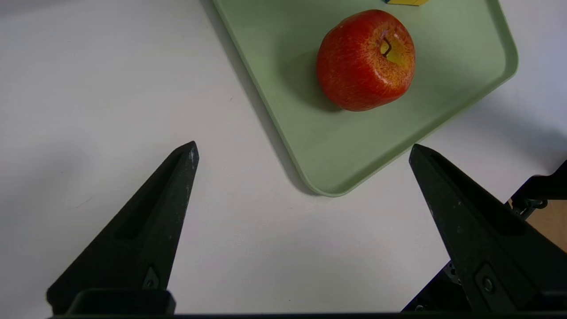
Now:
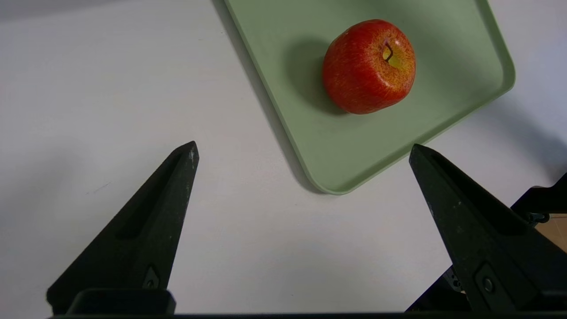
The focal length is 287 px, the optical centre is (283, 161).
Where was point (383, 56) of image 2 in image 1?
[381, 51]
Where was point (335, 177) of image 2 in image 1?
[331, 177]
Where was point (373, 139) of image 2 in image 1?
[369, 136]
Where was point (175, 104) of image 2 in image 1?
[160, 106]
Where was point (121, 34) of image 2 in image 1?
[98, 30]
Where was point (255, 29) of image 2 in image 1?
[244, 22]
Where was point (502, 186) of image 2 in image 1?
[500, 180]
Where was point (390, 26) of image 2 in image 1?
[388, 18]
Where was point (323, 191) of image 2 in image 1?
[319, 193]
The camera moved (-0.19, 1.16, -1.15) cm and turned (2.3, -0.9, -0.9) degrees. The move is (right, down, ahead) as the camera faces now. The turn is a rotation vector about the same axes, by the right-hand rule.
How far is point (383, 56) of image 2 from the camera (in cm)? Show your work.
In image 1: (381, 51)
Lens distortion: small
Corrected for the turn = (381, 51) rotated by (-2.3, 0.9, 0.9) degrees = (386, 65)
Disparity in y = 65 - 56 = 9 px, too small to triangulate
Estimated depth: about 23.8 cm
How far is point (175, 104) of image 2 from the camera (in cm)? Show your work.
In image 1: (160, 106)
Lens distortion: small
Corrected for the turn = (160, 106) rotated by (-2.3, 0.9, 0.9) degrees = (167, 116)
Disparity in y = 116 - 104 = 12 px
Pixels from centre = 116 - 161 = -45 px
Depth = (focal length * move down - pixels from centre * move ahead) / disparity = (287 * 1.16 - (-45) * (-1.15)) / 12 = (332.92 - 51.75) / 12 = 281.17 / 12 = 23.4 cm
